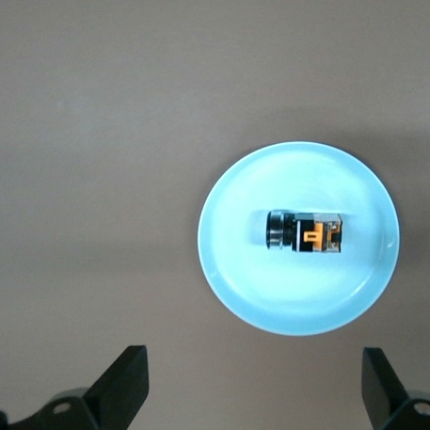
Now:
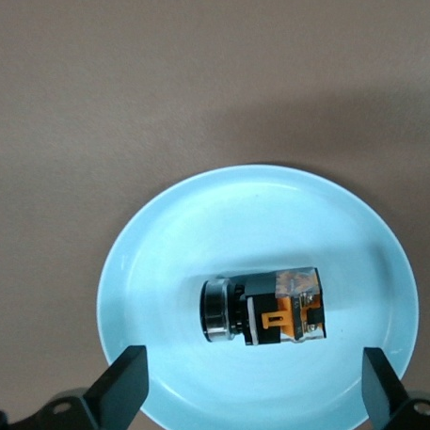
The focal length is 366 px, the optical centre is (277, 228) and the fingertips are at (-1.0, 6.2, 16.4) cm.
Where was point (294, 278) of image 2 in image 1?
[324, 216]
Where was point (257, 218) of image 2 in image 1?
[306, 177]
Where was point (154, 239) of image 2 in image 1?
[240, 181]
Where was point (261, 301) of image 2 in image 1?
[305, 224]
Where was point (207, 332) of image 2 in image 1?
[269, 241]
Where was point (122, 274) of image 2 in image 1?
[217, 200]
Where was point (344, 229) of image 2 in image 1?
[359, 191]
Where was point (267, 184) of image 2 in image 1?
[316, 156]
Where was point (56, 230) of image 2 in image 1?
[178, 168]
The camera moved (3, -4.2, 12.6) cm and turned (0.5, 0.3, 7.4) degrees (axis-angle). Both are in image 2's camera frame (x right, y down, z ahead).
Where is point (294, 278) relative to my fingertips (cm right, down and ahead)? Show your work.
Match in image 1: (324, 216)
Lens distortion: small
With the camera's turn undone = (324, 216) rotated by (-0.5, -0.3, -7.4) degrees = (320, 213)
Shift in y = 213 - 278 = -65 px
Pixels from centre = 213 - 228 = -15 px
Depth = (focal length · move down - pixels from centre · move ahead) / shift = (366 · (-4.2) - (-15) · 12.6) / (-65) = (-1537.2 - (-189)) / (-65) = -1348.2 / (-65) = 20.7 cm
Right of the camera = (x - centre x) · depth / focal length = (294 - 277) · 20.7 / 366 = 1.0 cm
Down from the camera = (y - centre y) · depth / focal length = (278 - 228) · 20.7 / 366 = 2.8 cm
Offset = (right, down, depth) - fingertips = (1.0, 2.8, 20.7) - (-1.0, 6.2, 16.4) = (2.0, -3.4, 4.3) cm
Between the fingers? no
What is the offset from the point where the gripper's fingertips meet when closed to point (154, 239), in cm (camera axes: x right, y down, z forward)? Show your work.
Match in image 1: (240, 181)
Lens distortion: small
With the camera's turn undone = (240, 181) rotated by (-0.5, -0.3, -7.4) degrees = (233, 189)
Shift in x = 233 - 154 = 79 px
Pixels from centre = 233 - 277 = -44 px
Depth = (focal length · move right - pixels from centre · move ahead) / shift = (366 · 3 - (-44) · 12.6) / 79 = (1098 - (-554.4)) / 79 = 1652.4 / 79 = 20.9 cm
Right of the camera = (x - centre x) · depth / focal length = (154 - 277) · 20.9 / 366 = -7.0 cm
Down from the camera = (y - centre y) · depth / focal length = (239 - 228) · 20.9 / 366 = 0.6 cm
Offset = (right, down, depth) - fingertips = (-7.0, 0.6, 20.9) - (-1.0, 6.2, 16.4) = (-6.0, -5.6, 4.5) cm
Between the fingers? no
